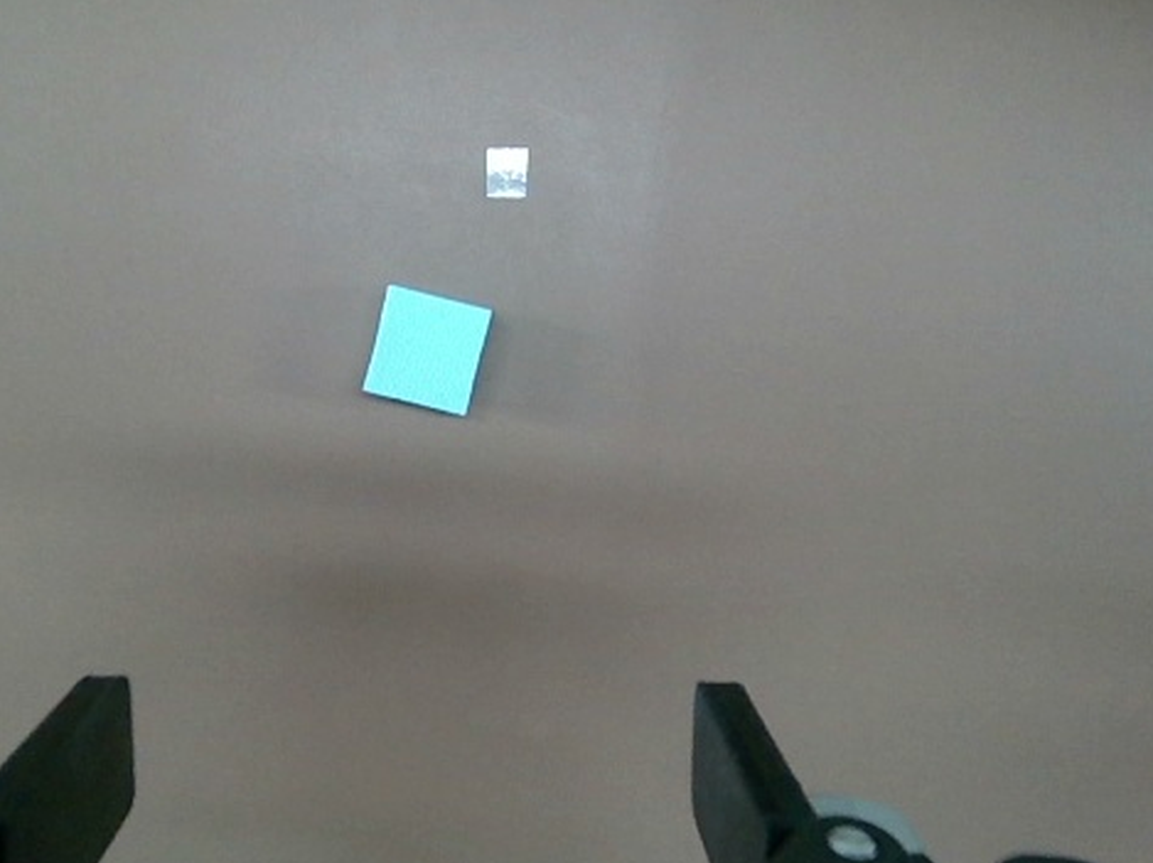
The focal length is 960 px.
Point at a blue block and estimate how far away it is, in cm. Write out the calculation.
Pixel: (428, 347)
Opposite edges: (414, 402), (440, 297)
Size in pixels = √((440 − 414)² + (402 − 297)²) = 108 px
Actual size ≈ 6.0 cm
Distance = focal length × actual size / size in pixels = 960 × 6.0 / 108 = 53.3 cm
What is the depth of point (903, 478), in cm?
58.9
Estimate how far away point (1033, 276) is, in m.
0.581
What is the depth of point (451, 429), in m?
0.585
